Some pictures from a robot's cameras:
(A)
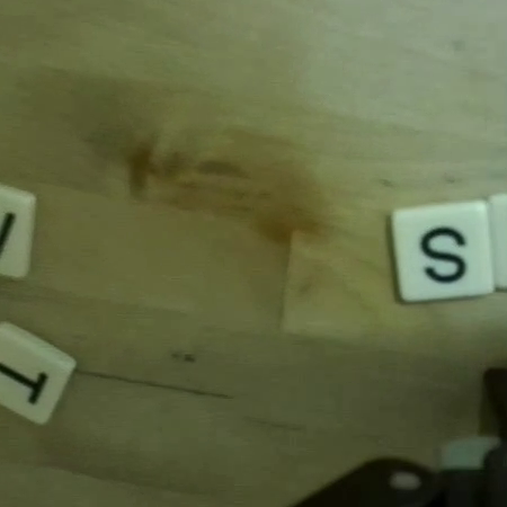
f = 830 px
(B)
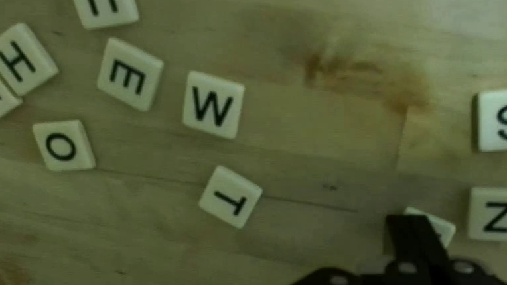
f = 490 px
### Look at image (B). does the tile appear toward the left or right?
Left

